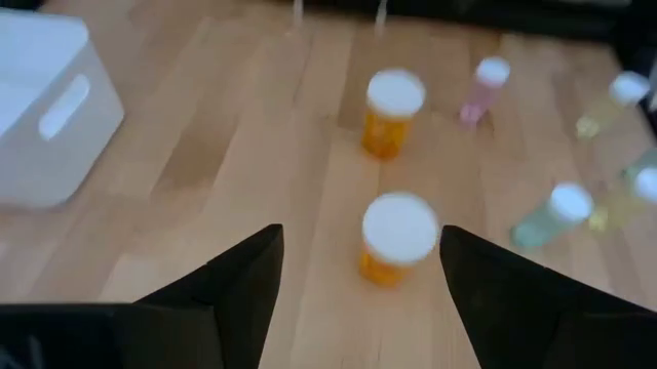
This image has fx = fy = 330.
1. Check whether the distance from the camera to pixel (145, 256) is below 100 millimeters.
no
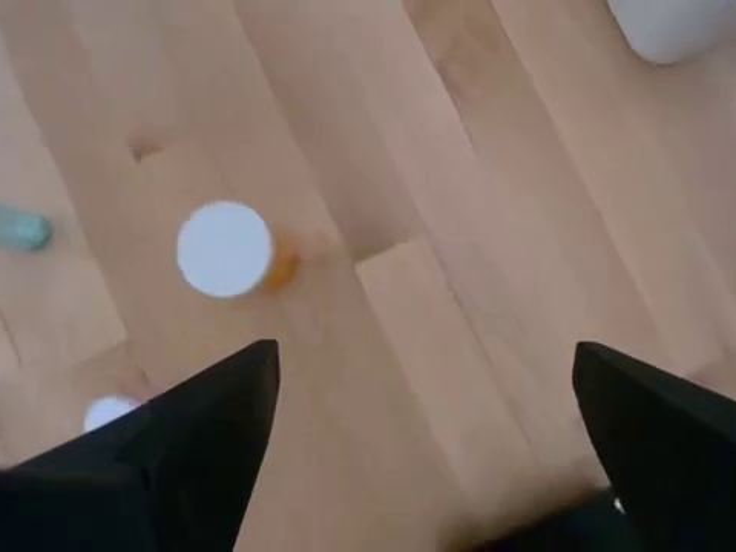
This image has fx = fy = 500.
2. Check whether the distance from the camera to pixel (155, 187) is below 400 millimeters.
yes
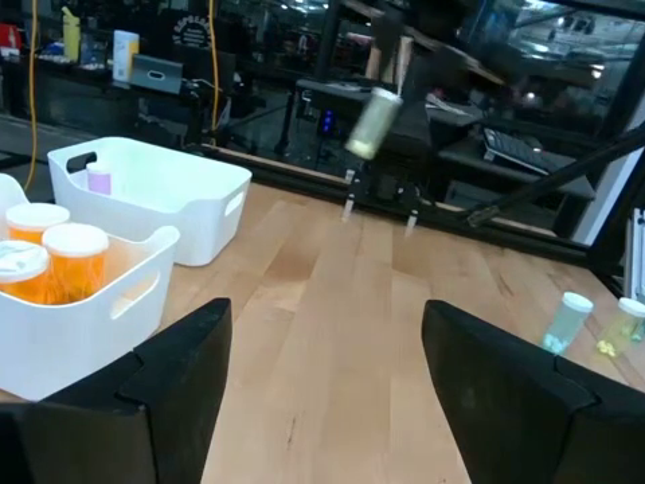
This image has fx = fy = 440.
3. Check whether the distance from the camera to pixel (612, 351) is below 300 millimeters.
no
